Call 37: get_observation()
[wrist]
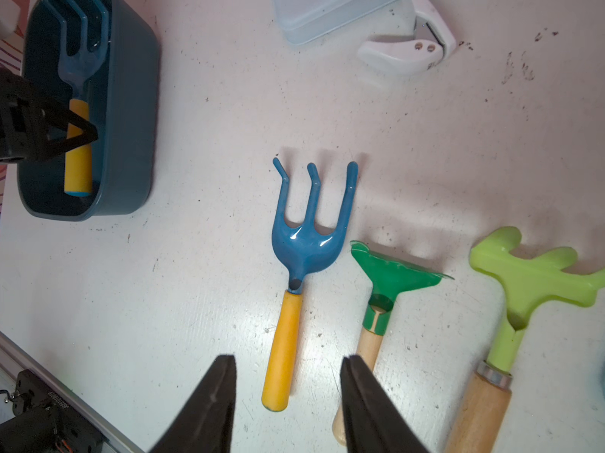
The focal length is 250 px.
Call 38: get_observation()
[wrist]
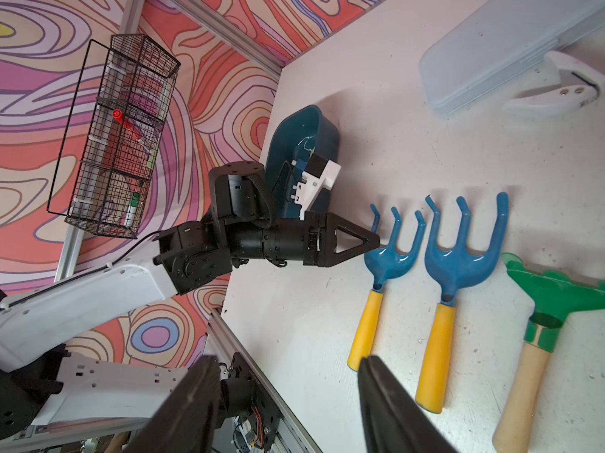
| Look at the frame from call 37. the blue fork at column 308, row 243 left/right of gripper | right |
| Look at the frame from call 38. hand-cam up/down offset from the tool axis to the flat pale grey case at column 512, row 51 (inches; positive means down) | -5 |
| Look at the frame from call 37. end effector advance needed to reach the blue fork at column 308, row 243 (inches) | 6 |
